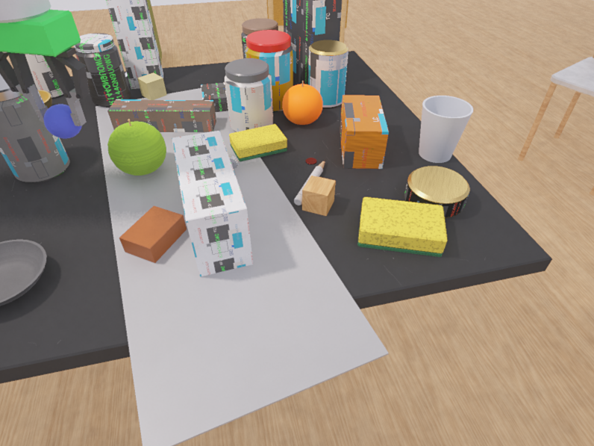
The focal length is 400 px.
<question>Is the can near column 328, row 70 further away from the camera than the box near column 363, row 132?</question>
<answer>yes</answer>
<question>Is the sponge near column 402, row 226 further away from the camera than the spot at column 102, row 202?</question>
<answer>no</answer>
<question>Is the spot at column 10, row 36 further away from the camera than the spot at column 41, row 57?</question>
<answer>no</answer>
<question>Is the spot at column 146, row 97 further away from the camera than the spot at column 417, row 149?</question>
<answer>yes</answer>
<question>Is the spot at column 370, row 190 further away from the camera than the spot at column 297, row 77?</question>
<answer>no</answer>
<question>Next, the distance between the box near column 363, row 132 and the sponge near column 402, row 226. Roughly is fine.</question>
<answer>177 millimeters</answer>
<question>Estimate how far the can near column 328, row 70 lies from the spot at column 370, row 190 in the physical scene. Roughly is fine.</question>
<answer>277 millimeters</answer>
